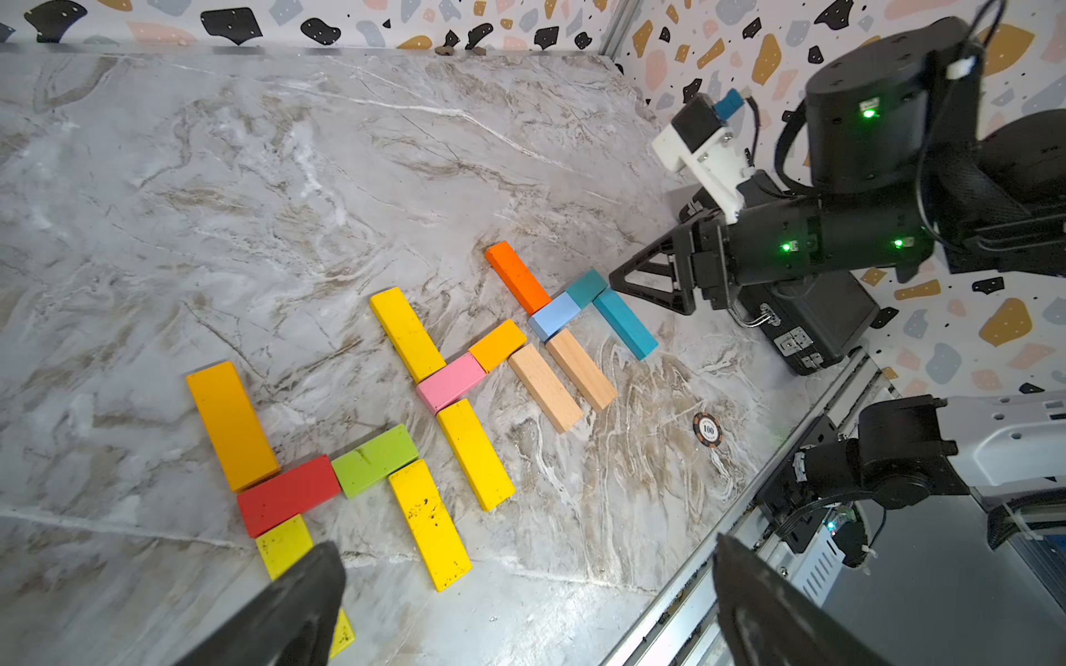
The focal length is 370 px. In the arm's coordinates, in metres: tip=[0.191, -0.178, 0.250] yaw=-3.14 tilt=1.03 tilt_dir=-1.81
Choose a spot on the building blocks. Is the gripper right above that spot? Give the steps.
Building blocks: pixel (403, 335)
Where the gripper would land: (416, 567)
Offset right in the image: about -0.039 m
Offset up in the image: about 0.177 m
Image right, in the arm's axes = (cos(yaw), sin(yaw)) = (cos(-3.14), sin(-3.14)) = (-1.000, -0.002)
Image up, in the arm's axes = (-sin(yaw), cos(yaw)) = (0.002, -1.000)
Move = offset right * image right + offset up * image up = -0.039 * (-1.000, -0.002) + 0.177 * (0.002, -1.000) = (0.039, -0.177) m
New position = tip + move = (0.191, -0.178) + (0.039, -0.177) = (0.230, -0.355) m
Distance to move = sqrt(0.039^2 + (-0.177)^2) = 0.181 m
Lined up (within 0.02 m)? 0.181 >= 0.02, so no
